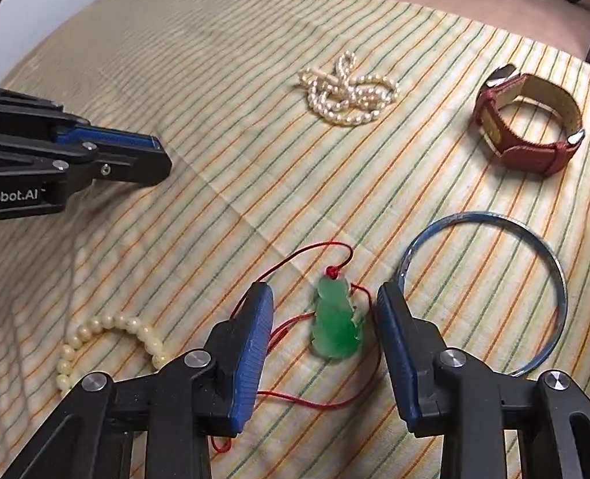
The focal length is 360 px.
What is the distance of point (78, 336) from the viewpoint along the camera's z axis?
13.5 cm

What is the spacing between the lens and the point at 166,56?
0.218 metres

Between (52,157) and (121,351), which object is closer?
(52,157)

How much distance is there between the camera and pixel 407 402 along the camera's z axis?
0.237 feet

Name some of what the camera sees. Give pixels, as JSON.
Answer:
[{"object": "thin blue metal bangle", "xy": [556, 279]}, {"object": "thin red cord", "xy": [333, 272]}, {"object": "red leather strap", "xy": [528, 135]}, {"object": "bunched white pearl necklace", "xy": [347, 94]}, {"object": "cream bead bracelet", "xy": [99, 326]}]

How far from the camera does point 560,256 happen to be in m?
0.113

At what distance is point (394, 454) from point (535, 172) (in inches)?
5.16

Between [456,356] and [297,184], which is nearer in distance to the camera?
[456,356]

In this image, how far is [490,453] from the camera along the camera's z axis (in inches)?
1.92

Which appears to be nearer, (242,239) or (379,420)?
(379,420)

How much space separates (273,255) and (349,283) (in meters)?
0.032

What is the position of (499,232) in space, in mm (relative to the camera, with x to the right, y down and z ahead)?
(81, -1, 124)

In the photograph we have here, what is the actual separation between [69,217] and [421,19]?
0.254 m

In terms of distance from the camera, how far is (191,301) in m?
0.136

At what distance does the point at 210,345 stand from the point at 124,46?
0.886ft

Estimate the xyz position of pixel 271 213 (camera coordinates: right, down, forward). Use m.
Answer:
(-0.010, -0.011, 0.146)

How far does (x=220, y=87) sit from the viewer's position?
7.50 inches

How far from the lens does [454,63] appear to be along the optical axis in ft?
0.559
